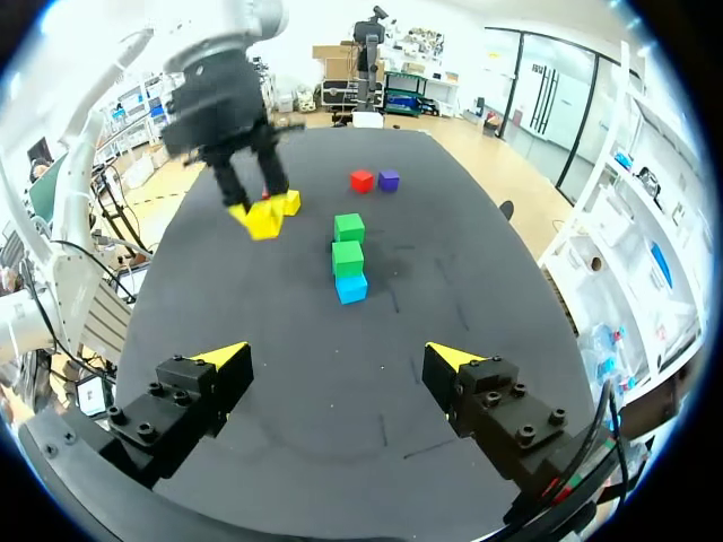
the purple cube near x=388, y=178 z distance from camera: 17 in.
distance camera to the point at x=276, y=290: 11 in.
the red cube near x=360, y=178 depth from viewpoint: 16 in.
the point at x=547, y=232 distance from the red cube near x=360, y=178: 87 in.
the point at x=547, y=232 depth: 64 in.
3D distance between the purple cube near x=388, y=178 and the point at x=315, y=124: 116 in.
